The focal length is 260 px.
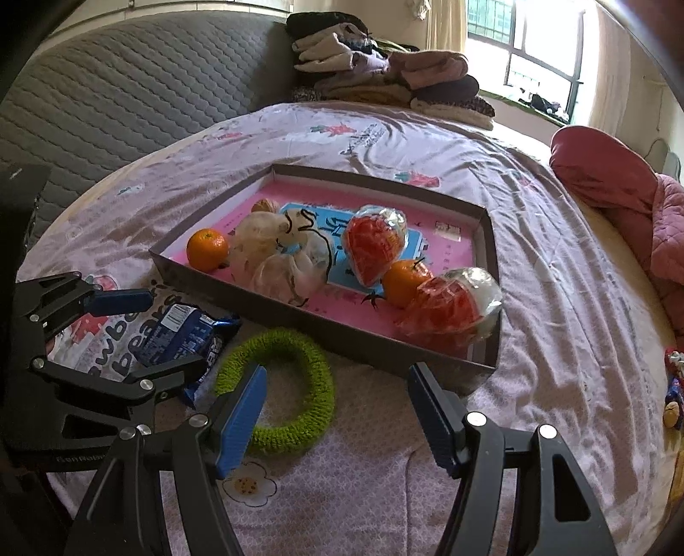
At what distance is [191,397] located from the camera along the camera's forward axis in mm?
135

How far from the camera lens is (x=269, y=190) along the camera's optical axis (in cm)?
33.2

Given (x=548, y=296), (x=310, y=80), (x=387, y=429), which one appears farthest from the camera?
(x=310, y=80)

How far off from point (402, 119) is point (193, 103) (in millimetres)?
717

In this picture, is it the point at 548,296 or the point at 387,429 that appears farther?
the point at 548,296

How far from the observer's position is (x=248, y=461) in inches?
4.85

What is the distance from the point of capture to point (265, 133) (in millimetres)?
526

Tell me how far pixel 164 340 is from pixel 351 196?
27.2cm

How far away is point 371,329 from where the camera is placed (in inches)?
7.30

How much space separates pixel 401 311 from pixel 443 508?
14.2 centimetres

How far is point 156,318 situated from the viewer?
0.614 feet

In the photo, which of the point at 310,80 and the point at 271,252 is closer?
the point at 271,252

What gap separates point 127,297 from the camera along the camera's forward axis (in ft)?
0.47

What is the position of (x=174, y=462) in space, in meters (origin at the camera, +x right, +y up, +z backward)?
(-0.046, -0.045, -0.052)

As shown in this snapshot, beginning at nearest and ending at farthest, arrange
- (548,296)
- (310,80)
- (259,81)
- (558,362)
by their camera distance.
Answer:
(558,362) → (548,296) → (259,81) → (310,80)

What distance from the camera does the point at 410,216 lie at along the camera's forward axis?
294mm

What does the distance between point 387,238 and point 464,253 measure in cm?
11.0

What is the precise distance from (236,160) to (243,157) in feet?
0.05

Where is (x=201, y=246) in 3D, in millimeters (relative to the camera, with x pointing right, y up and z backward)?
(-121, 46, -204)

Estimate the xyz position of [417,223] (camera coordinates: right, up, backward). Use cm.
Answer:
(8.9, 8.7, -28.4)

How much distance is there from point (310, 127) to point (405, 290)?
1.862 ft

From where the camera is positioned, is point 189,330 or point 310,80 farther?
point 310,80

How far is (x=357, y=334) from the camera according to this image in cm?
14.9
